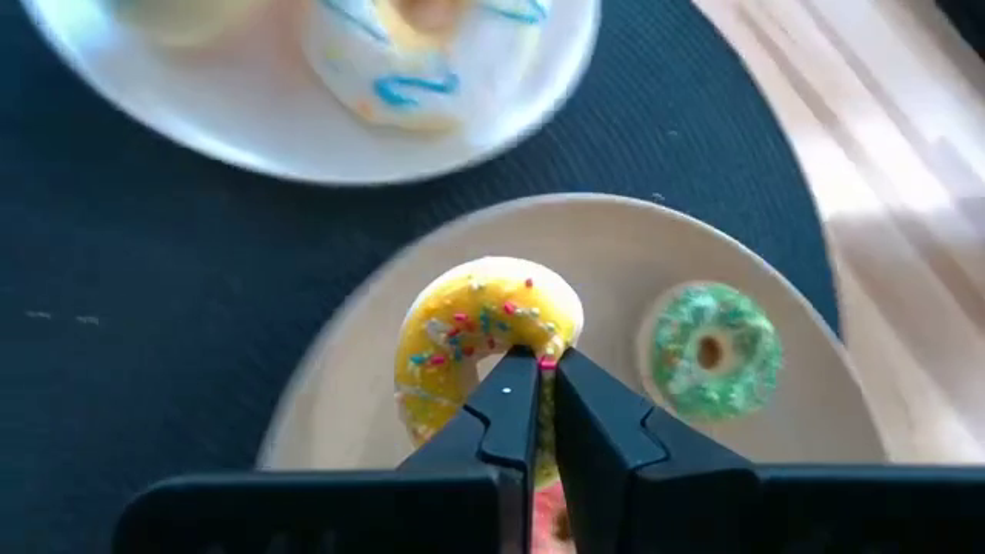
How far does the TCP still need to travel forward to reach the level of the small green sprinkled donut seen at 710,350?
0.059 m
teleop check: sideways distance from claw to the small green sprinkled donut seen at 710,350?
0.063 m to the right
